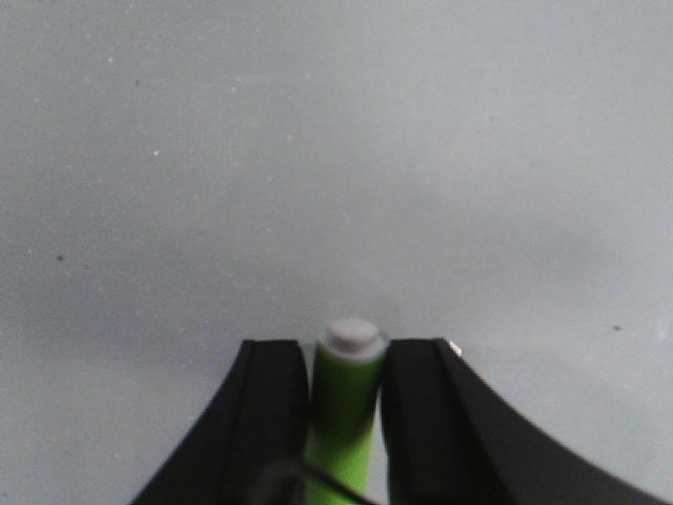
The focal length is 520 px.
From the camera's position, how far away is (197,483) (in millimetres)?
71

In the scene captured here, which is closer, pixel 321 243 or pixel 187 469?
pixel 187 469

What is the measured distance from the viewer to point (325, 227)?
0.117 metres

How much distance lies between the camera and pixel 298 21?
0.107 meters

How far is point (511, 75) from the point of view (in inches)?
4.34

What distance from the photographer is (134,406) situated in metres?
0.126

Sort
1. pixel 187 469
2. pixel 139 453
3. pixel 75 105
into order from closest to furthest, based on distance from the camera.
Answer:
pixel 187 469, pixel 75 105, pixel 139 453

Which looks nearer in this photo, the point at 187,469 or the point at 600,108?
the point at 187,469

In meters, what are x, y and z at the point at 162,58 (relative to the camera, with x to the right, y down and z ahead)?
(-0.035, -0.037, 0.107)

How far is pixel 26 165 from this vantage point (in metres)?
0.112

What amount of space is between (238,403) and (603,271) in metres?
0.088

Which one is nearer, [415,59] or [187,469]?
[187,469]

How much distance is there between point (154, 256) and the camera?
117 millimetres

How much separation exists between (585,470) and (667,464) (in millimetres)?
89

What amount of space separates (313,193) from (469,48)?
4.4 cm

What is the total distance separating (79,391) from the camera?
4.90 inches

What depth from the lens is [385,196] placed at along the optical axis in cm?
11.6

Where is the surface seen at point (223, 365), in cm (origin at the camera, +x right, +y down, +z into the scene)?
(-2.6, 3.0, 12.4)

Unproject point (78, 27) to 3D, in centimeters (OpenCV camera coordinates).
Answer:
(-5.1, -4.3, 10.5)

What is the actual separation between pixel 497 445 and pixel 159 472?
1.88 inches

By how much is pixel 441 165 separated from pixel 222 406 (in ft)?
0.220

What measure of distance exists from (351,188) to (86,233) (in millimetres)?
60

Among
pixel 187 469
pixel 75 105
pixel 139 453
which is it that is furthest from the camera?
pixel 139 453
